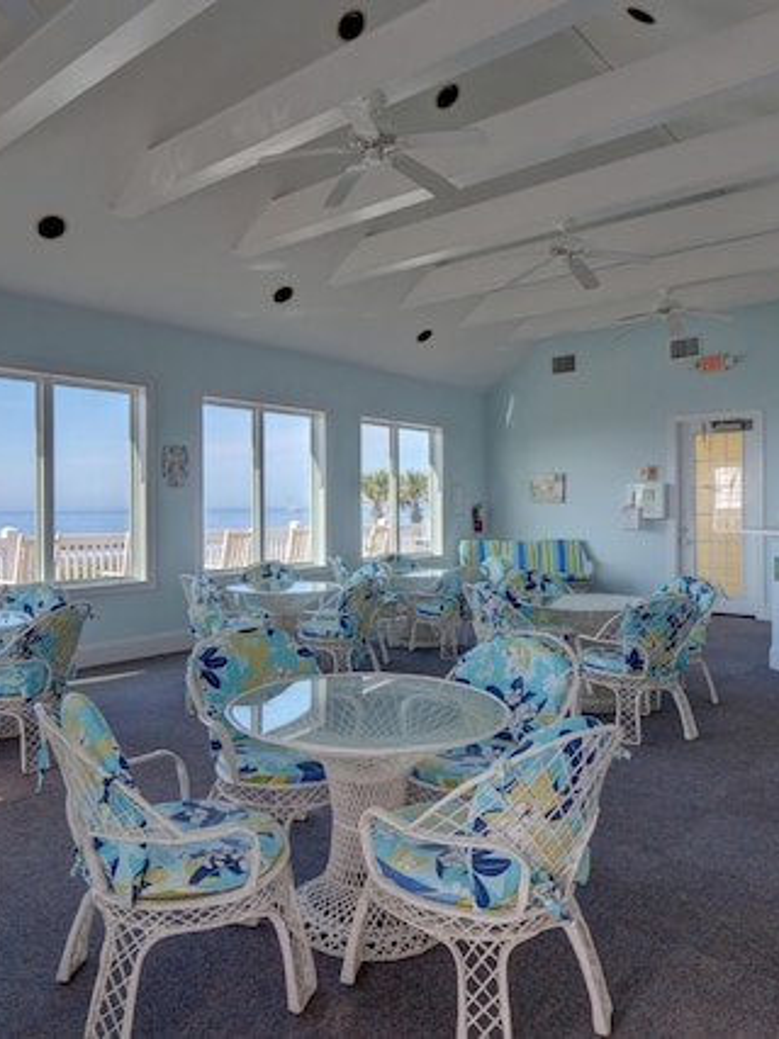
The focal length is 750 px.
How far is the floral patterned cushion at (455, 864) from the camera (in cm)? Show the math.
Edges: (371, 848), (520, 889)
Actual span ≈ 38.2 cm
Span in pixels = √((520 − 371)² + (889 − 848)²) = 155 px
Depth = focal length × actual span / span in pixels = 750 × 38.2 / 155 = 184.8 cm
